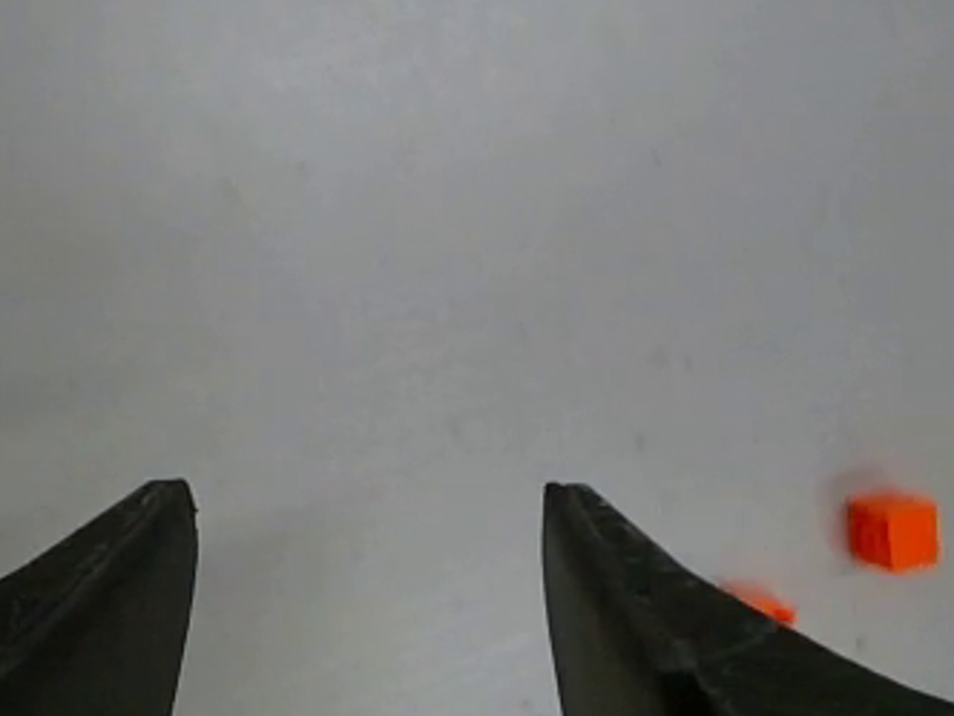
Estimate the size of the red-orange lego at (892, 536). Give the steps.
True size ~ 1.8 cm
Endpoints: (892, 493), (892, 570)
Apparent size = 570 - 493 = 77 px
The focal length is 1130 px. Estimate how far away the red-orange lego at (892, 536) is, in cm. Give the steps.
Depth = focal length * true size / apparent size = 1130 * 1.8 / 77 = 26.4 cm
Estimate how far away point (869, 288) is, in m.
0.271
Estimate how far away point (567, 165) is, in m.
0.248
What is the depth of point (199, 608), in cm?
23.7
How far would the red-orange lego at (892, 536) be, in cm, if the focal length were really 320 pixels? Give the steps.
Depth = focal length * true size / apparent size = 320 * 1.8 / 77 = 7.5 cm
